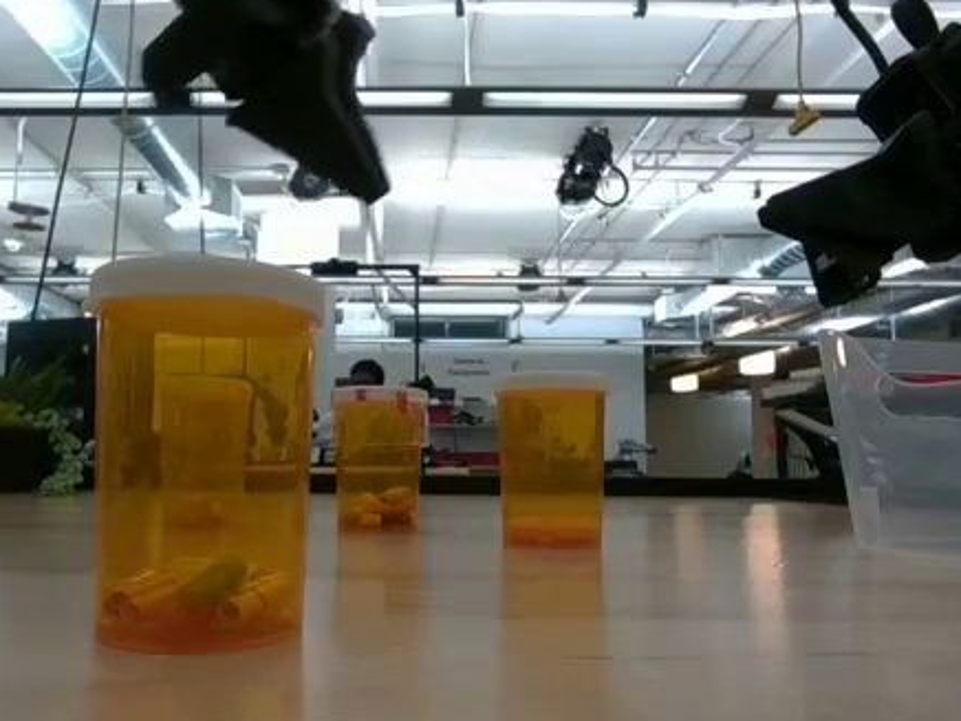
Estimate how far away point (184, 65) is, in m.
0.27
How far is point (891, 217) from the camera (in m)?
0.35
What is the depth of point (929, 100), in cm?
38.2
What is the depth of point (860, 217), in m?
0.36
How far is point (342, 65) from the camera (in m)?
0.36
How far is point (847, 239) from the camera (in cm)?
38.6
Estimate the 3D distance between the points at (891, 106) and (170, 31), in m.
0.39
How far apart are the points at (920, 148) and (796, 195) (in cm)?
5.7
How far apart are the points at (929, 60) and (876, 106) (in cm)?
3.9
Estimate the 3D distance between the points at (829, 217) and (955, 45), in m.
0.11
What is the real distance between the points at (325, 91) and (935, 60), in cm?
31.9
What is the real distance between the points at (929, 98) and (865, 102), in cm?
4.0
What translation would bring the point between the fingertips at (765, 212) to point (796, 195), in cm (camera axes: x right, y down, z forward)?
1.0, -0.7, -1.0
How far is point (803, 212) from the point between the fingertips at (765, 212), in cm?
1.8
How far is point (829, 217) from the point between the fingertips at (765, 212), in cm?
3.0
